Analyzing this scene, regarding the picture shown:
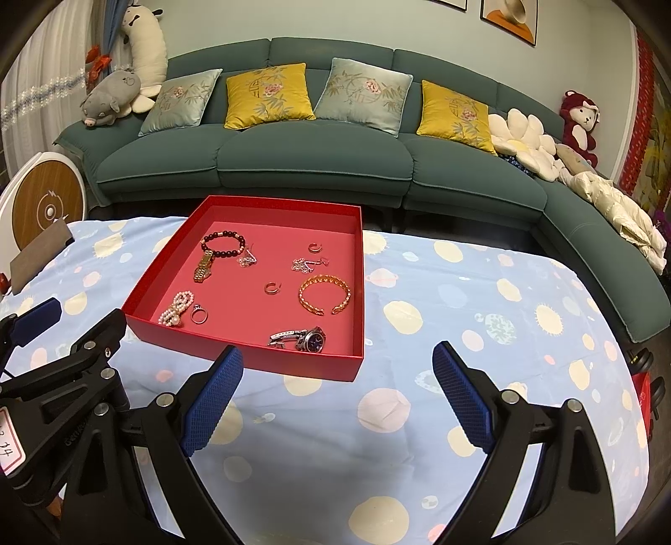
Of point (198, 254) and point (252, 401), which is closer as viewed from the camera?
point (252, 401)

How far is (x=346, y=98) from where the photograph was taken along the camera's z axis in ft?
3.30

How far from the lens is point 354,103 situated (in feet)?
3.31

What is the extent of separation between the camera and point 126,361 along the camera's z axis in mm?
198

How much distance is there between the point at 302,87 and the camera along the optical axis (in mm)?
1031

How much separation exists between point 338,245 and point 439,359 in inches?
11.17

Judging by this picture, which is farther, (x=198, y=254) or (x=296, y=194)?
(x=296, y=194)

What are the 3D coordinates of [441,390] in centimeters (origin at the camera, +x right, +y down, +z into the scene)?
(10.3, 11.6, 21.9)

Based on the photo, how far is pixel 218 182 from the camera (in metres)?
0.85

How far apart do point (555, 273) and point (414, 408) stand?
0.43 metres

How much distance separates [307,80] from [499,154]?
1.06 metres

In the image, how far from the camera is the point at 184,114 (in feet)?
3.07

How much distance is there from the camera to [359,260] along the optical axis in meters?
0.30

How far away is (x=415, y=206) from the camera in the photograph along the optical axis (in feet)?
3.09

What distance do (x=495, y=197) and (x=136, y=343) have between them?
1120mm

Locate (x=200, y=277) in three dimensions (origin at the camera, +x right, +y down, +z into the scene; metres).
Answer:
(-0.168, 0.007, 0.292)

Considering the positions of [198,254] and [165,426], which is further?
[198,254]
